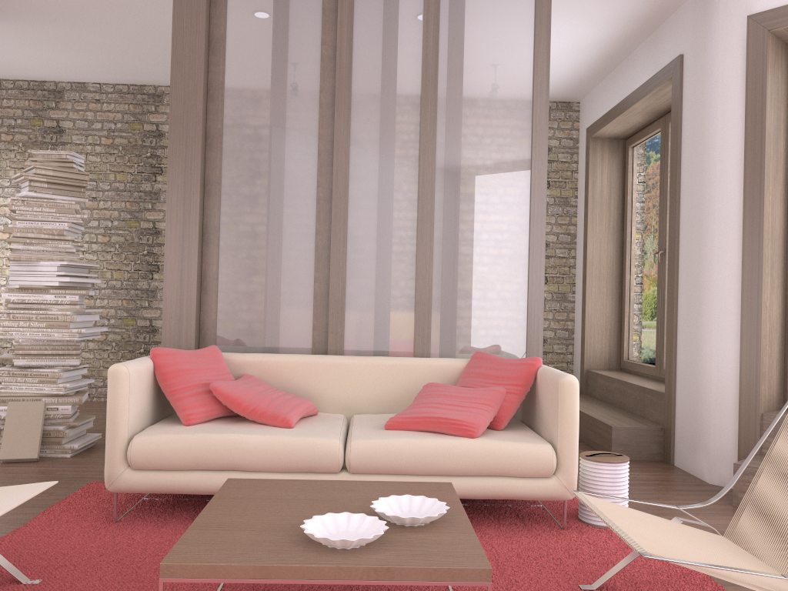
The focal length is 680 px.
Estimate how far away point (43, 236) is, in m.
4.778
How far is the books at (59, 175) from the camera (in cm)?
482.1
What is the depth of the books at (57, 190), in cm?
483.6
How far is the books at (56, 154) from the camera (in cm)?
482.7
